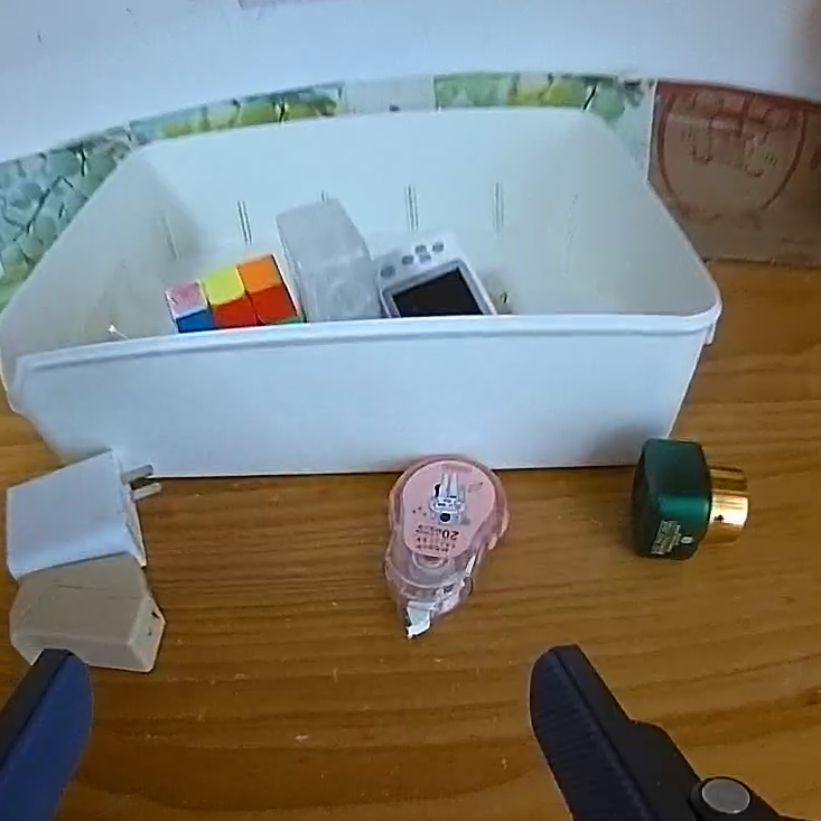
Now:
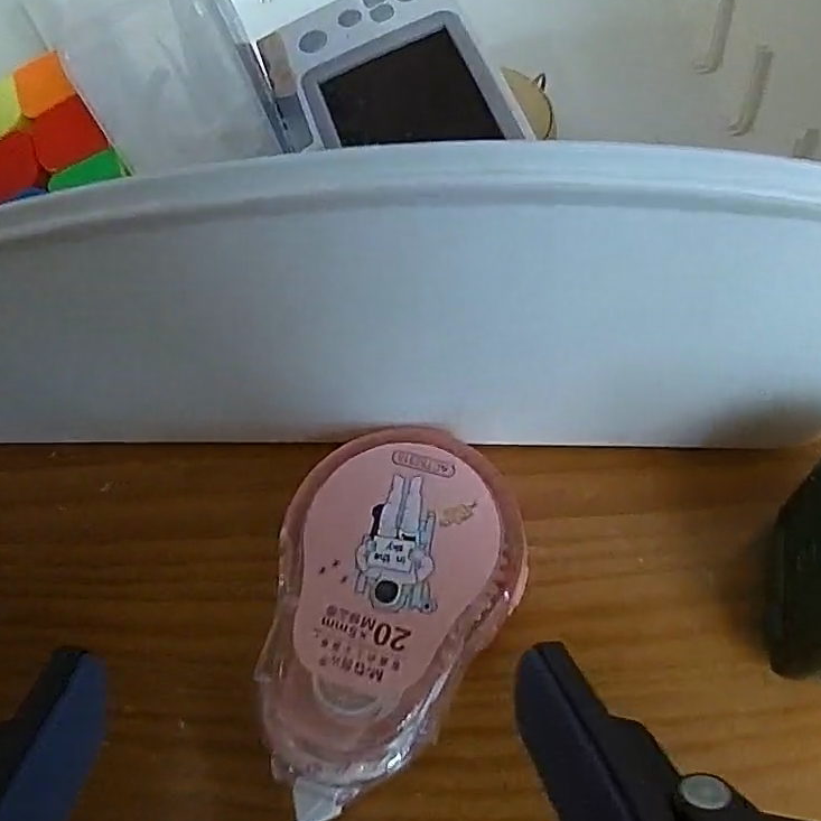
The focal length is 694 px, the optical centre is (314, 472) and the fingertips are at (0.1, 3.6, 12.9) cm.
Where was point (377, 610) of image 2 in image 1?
[441, 525]
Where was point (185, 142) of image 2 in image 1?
[337, 316]
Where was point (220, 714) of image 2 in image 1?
[352, 597]
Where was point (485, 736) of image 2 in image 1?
[495, 593]
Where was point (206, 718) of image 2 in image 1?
[344, 600]
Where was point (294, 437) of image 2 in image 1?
[383, 468]
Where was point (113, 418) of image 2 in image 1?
[284, 457]
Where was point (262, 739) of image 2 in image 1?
[388, 592]
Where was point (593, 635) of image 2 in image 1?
[543, 548]
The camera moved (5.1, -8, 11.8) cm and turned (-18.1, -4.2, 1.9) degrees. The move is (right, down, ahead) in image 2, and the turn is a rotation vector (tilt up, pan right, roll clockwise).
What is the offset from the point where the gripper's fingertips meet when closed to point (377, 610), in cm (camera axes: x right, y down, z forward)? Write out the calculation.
Match in image 1: (441, 525)
Lens distortion: small
With the camera's turn undone = (441, 525) rotated by (18.1, 4.2, -1.9) degrees = (497, 296)
Shift in y = 296 - 610 = -314 px
Pixels from centre = 296 - 472 = -176 px
Depth = (focal length * move down - pixels from centre * move ahead) / shift = (694 * (-8) - (-176) * 11.8) / (-314) = (-5552 - (-2076.8)) / (-314) = -3475.2 / (-314) = 11.1 cm
Right of the camera = (x - centre x) * depth / focal length = (377 - 314) * 11.1 / 694 = 1.0 cm
Down from the camera = (y - centre y) * depth / focal length = (610 - 472) * 11.1 / 694 = 2.2 cm
From the fingertips = (right, down, depth) - fingertips = (1.0, 2.2, 11.1) - (0.1, 3.6, 12.9) = (0.9, -1.4, -1.8) cm
Between the fingers? no
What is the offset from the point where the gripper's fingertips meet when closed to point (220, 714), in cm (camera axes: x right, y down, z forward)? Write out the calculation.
Match in image 1: (352, 597)
Lens distortion: small
With the camera's turn undone = (352, 597) rotated by (18.1, 4.2, -1.9) degrees = (404, 374)
Shift in y = 374 - 714 = -340 px
Pixels from centre = 374 - 472 = -98 px
Depth = (focal length * move down - pixels from centre * move ahead) / shift = (694 * (-8) - (-98) * 11.8) / (-340) = (-5552 - (-1156.4)) / (-340) = -4395.6 / (-340) = 12.9 cm
Right of the camera ≈ -1.8 cm
Down from the camera ≈ 4.7 cm
From the fingertips = (right, down, depth) - fingertips = (-1.8, 4.7, 12.9) - (0.1, 3.6, 12.9) = (-1.9, 1.1, 0.0) cm
Between the fingers? maybe
